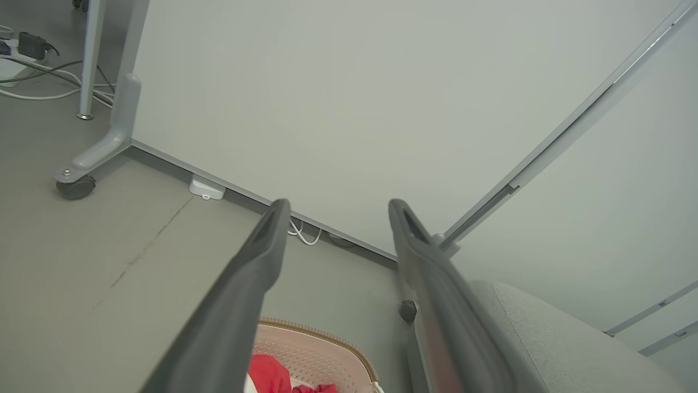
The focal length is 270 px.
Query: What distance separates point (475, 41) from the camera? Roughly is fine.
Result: About 23 in
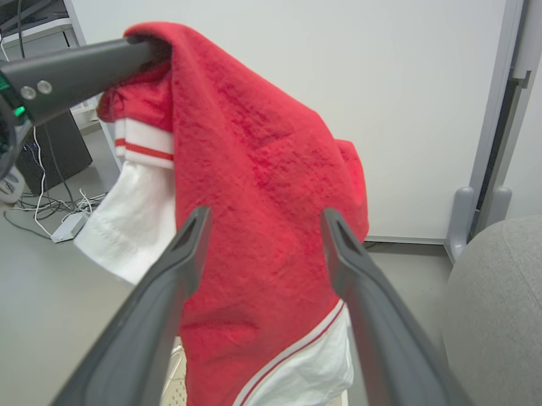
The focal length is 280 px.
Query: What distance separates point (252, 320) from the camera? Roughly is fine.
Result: About 7 in
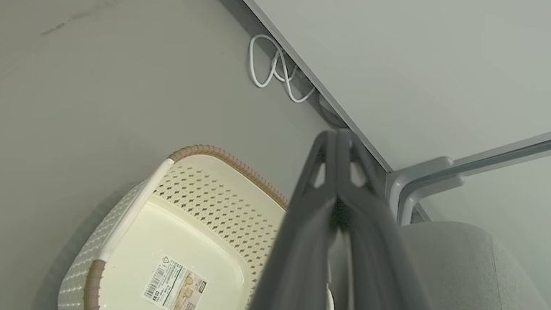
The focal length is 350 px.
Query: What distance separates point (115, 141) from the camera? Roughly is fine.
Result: About 21 in
